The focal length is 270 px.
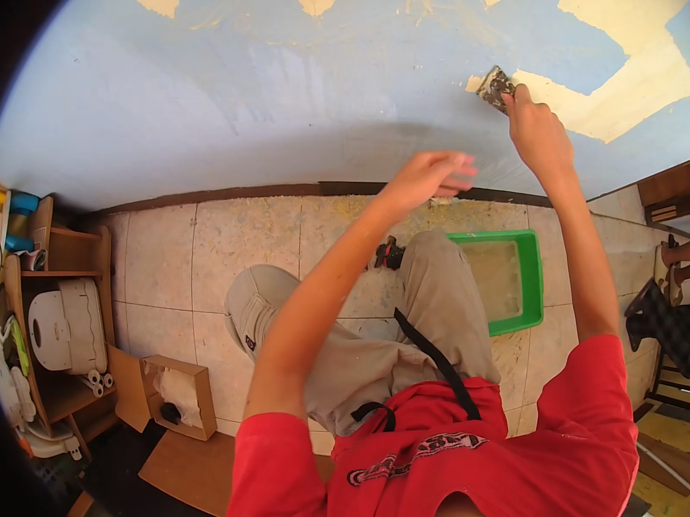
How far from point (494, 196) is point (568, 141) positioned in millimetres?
609

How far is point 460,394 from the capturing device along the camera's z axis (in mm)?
387

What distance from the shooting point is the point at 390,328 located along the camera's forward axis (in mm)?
786

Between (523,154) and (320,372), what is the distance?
0.432 metres

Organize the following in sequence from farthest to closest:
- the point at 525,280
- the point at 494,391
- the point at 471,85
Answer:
the point at 525,280, the point at 494,391, the point at 471,85

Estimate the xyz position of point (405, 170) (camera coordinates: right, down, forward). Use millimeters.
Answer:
(77, -116, 326)

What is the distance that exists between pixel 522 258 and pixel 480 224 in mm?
189

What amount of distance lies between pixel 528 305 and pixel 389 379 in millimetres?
562

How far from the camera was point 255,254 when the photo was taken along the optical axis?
2.651 feet

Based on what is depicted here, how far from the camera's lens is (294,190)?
30.52 inches

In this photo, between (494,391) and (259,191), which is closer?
(494,391)

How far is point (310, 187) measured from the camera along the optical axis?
761mm

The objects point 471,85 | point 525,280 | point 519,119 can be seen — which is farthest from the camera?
point 525,280

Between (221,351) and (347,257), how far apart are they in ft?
2.369

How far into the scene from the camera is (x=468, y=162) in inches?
13.78

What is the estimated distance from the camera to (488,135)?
40.8 cm

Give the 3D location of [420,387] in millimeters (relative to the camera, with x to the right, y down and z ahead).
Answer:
(127, 226, 411)

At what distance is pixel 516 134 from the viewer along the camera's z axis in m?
0.255

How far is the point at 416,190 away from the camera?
0.316 metres

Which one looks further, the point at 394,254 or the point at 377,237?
the point at 394,254

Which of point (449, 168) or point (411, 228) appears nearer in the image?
point (449, 168)

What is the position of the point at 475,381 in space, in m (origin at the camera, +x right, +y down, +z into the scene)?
(0.229, 0.226, 0.401)

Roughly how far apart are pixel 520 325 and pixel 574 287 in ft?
1.634
